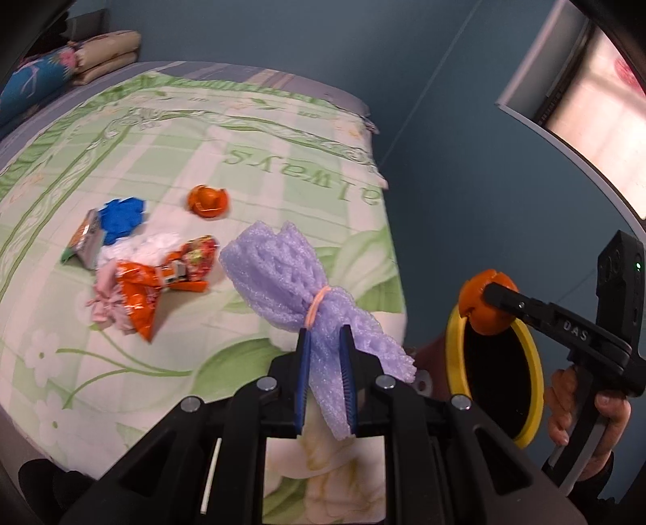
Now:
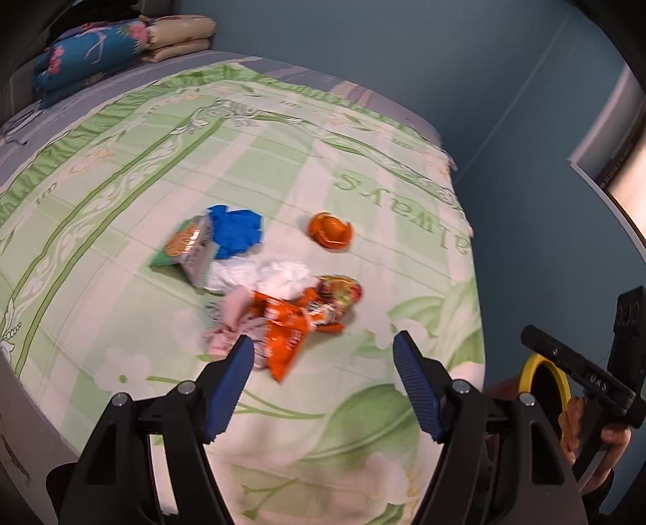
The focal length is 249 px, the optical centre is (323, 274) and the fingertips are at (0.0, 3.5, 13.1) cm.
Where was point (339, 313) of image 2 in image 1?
[189, 266]
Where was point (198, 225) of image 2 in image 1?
[89, 218]
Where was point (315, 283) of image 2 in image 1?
[181, 247]
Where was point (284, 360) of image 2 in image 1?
[147, 318]
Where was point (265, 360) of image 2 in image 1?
[131, 319]
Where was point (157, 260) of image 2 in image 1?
[65, 255]
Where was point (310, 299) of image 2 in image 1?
[170, 260]
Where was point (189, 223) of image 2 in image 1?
[85, 218]
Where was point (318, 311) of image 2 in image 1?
[167, 267]
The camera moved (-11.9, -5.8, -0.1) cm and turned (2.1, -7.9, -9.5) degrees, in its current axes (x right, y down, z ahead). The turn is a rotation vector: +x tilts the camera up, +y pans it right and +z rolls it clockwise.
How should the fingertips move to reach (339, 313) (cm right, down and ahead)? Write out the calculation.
Match in image 1: (189, 266)
Lens distortion: too large to triangulate
Estimated depth ≈ 25.2 cm
Right of the camera = (x - centre x) * depth / focal length = (339 - 323) * 25.2 / 249 = 1.6 cm
Down from the camera = (y - centre y) * depth / focal length = (313 - 274) * 25.2 / 249 = 3.9 cm
Offset = (right, down, depth) - fingertips = (1.6, 3.9, 25.2) - (0.0, 3.5, 13.1) = (1.6, 0.4, 12.1) cm
Between the fingers? no
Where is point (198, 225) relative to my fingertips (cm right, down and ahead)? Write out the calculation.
Match in image 1: (89, 218)
Lens distortion: too large to triangulate
Estimated depth ≈ 25.4 cm
Right of the camera ≈ -14.3 cm
Down from the camera ≈ -5.6 cm
Offset = (right, down, depth) - fingertips = (-14.3, -5.6, 25.4) - (0.0, 3.5, 13.1) = (-14.3, -9.1, 12.3) cm
Between the fingers? no
